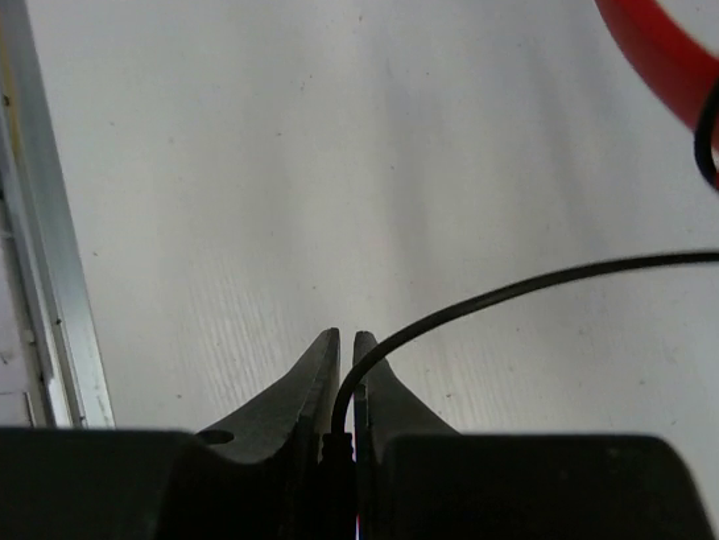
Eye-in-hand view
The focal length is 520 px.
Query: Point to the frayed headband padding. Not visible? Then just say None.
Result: None
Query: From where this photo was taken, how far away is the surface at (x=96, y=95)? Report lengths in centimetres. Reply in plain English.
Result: 32.1cm from the camera.
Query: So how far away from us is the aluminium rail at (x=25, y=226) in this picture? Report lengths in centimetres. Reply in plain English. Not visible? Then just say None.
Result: Somewhere near 31.7cm.
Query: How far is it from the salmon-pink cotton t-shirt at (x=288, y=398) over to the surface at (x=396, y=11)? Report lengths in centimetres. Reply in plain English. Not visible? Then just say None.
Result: None
